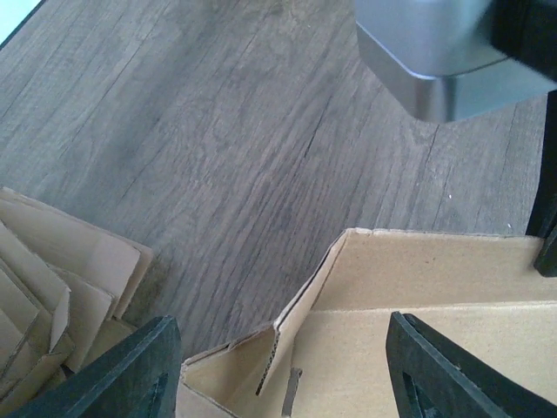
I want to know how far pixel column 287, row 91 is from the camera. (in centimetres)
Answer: It's about 34.4 cm away.
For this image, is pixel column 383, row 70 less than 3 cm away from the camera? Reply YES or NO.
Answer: NO
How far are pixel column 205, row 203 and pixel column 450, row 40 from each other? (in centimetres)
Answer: They're about 27.3 cm apart.
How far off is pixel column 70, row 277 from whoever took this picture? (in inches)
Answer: Somewhere near 10.9 in.
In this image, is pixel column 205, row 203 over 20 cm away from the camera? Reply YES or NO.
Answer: YES
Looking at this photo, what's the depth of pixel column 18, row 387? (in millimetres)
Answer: Estimated at 212 mm.
